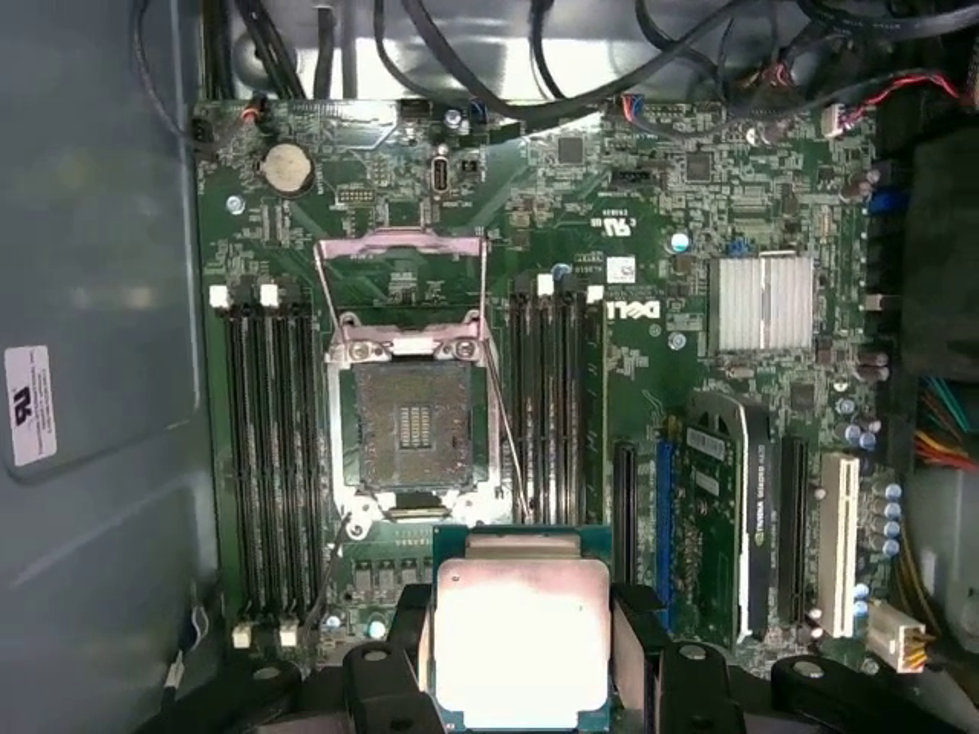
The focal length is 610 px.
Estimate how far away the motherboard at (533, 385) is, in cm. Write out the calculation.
True size ~ 31.0 cm
Opposite edges: (208, 375), (873, 396)
Apparent size = sqrt((873 - 208)**2 + (396 - 375)**2) = 665 px
Distance from the camera = focal length * true size / apparent size = 610 * 31.0 / 665 = 28.4 cm
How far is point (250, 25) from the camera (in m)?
0.26
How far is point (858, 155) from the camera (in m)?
0.28
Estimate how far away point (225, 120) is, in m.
0.26
